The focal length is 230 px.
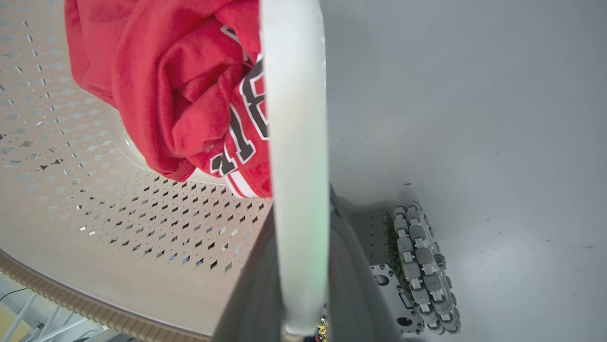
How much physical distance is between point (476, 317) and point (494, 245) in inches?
9.93

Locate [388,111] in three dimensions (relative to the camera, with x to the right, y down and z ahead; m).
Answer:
(0.154, -0.097, 0.408)

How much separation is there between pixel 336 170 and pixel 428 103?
205 mm

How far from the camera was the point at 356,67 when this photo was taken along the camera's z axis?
15.40 inches

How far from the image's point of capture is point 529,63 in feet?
1.053

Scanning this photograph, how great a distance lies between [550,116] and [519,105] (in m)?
0.052

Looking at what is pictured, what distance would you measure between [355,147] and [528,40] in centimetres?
29.3

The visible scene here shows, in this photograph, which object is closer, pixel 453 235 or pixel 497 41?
pixel 497 41

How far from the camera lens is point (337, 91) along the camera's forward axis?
41.6cm

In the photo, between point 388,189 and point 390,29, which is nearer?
point 390,29

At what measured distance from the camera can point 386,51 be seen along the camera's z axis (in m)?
0.369

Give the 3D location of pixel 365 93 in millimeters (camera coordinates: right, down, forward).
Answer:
(112, -127, 405)

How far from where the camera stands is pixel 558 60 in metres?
0.310

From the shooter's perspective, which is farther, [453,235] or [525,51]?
[453,235]

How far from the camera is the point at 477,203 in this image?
437mm

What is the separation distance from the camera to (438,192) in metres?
0.448

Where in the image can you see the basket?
(208, 231)

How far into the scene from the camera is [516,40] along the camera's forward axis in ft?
1.033
